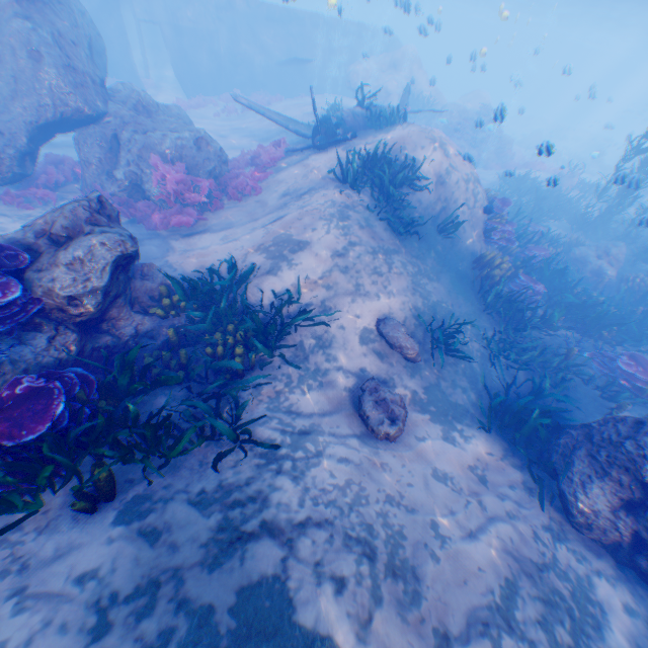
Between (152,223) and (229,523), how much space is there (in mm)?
9405

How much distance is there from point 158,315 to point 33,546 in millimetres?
4051

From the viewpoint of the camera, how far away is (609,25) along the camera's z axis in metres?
42.5

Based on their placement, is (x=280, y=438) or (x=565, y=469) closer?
(x=280, y=438)

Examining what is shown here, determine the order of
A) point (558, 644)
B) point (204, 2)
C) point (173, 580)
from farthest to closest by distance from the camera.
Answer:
point (204, 2)
point (558, 644)
point (173, 580)

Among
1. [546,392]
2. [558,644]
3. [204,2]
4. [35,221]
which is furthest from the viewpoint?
[204,2]

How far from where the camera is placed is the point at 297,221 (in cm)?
895

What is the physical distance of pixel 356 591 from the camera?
136 inches

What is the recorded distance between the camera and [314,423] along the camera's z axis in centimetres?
593

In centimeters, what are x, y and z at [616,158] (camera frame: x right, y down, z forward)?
(3496, -1981, 3878)

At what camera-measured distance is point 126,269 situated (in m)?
6.07

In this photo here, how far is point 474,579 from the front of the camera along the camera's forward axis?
413 cm

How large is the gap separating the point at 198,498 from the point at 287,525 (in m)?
1.19

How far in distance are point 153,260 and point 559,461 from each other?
10.7 metres

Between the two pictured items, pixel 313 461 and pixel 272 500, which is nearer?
pixel 272 500

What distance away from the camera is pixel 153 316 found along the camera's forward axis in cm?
679

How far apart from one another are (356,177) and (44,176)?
33.7 feet

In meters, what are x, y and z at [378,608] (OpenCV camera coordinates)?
(0.57, 2.96, 3.38)

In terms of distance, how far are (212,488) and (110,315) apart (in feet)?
12.8

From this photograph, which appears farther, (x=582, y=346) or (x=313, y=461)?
(x=582, y=346)

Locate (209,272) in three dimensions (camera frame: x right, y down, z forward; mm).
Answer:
(-2652, -1180, 7477)

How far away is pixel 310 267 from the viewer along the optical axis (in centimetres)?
797

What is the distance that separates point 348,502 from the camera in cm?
457
